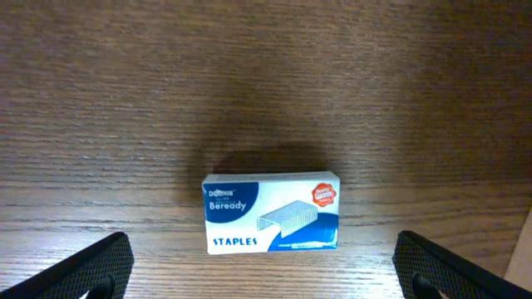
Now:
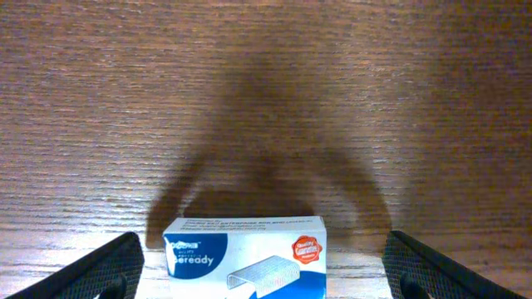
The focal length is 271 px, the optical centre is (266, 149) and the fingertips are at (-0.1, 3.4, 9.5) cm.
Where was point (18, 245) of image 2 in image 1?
[57, 202]
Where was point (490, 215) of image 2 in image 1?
[463, 171]
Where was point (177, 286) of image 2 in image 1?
[213, 229]
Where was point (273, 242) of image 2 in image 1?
[296, 189]
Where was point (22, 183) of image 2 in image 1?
[63, 145]
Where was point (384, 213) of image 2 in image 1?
[381, 169]
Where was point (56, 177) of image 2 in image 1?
[97, 139]
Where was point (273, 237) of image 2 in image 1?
[297, 185]
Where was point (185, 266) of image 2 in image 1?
[221, 211]
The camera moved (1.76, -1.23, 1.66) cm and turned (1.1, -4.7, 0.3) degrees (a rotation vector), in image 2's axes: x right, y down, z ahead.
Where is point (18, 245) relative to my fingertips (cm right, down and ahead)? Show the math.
Match in image 1: (57, 202)
Lens distortion: small
Without the rotation = (57, 202) rotated by (-1.1, 4.7, -0.3) degrees = (90, 205)
Shift in x = 90 - 18 = 72 px
Pixels from centre = 90 - 266 = -176 px
Depth = (focal length × move right - pixels from centre × move ahead) / shift = (271 × 1.76 - (-176) × 1.66) / 72 = (476.96 - (-292.16)) / 72 = 769.12 / 72 = 10.7 cm
Right of the camera = (x - centre x) × depth / focal length = (18 - 266) × 10.7 / 271 = -9.8 cm
Down from the camera = (y - centre y) × depth / focal length = (245 - 149) × 10.7 / 271 = 3.8 cm
Offset = (right, down, depth) - fingertips = (-9.8, 3.8, 10.7) - (-0.1, 3.4, 9.5) = (-9.7, 0.4, 1.2) cm
Between the fingers? no
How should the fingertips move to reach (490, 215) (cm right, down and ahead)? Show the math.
Match in image 1: (463, 171)
Lens distortion: small
Without the rotation = (463, 171) rotated by (-1.1, 4.7, -0.3) degrees = (500, 177)
Shift in y = 177 - 215 = -38 px
Pixels from centre = 177 - 149 = 28 px
Depth = (focal length × move down - pixels from centre × move ahead) / shift = (271 × (-1.23) - 28 × 1.66) / (-38) = (-333.33 - 46.48) / (-38) = -379.81 / (-38) = 10.0 cm
Right of the camera = (x - centre x) × depth / focal length = (490 - 266) × 10.0 / 271 = 8.3 cm
Down from the camera = (y - centre y) × depth / focal length = (215 - 149) × 10.0 / 271 = 2.4 cm
Offset = (right, down, depth) - fingertips = (8.3, 2.4, 10.0) - (-0.1, 3.4, 9.5) = (8.4, -1.0, 0.5) cm
Between the fingers? no
